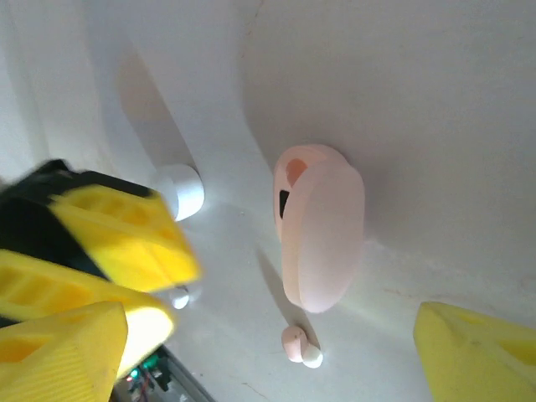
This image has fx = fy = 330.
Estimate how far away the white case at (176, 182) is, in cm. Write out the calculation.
Actual size ≈ 4.0 cm
Endpoints: (164, 165), (197, 211)
Size in pixels = √((197 - 164)² + (211 - 165)²) = 57 px
Distance = focal length × actual size / size in pixels = 330 × 4.0 / 57 = 23.2 cm
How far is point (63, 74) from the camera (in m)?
0.405
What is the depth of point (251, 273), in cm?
22.7
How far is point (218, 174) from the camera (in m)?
0.222
